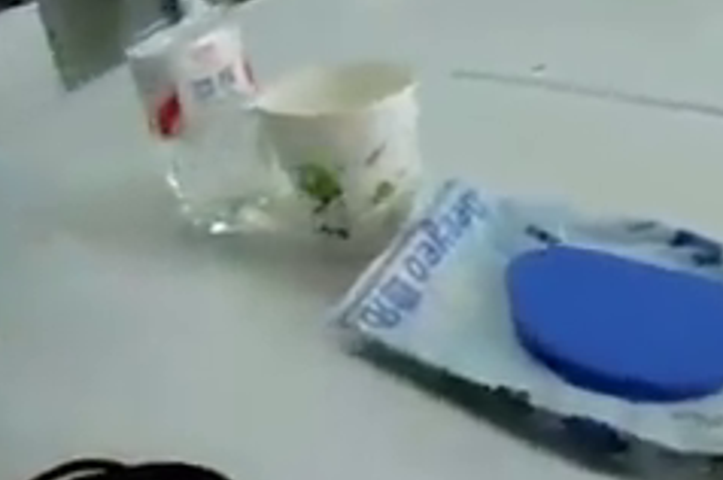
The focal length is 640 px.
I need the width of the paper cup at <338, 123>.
Maybe 6.1 cm.
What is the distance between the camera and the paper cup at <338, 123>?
Its depth is about 25.8 cm.
